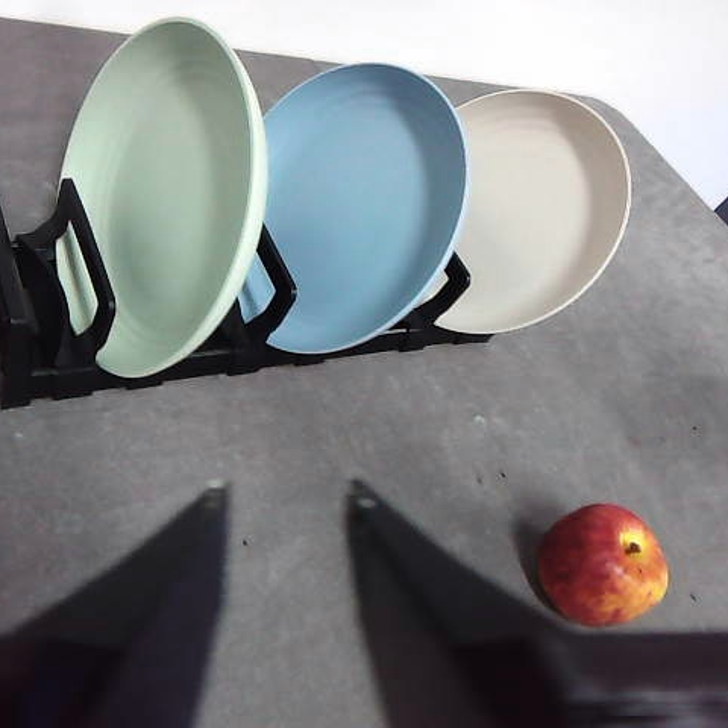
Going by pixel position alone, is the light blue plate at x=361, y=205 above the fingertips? Yes.
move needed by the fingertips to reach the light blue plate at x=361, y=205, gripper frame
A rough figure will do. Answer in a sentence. It's 0.05 m right, 0.01 m up and 0.36 m forward.
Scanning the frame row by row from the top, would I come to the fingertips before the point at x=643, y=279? No.
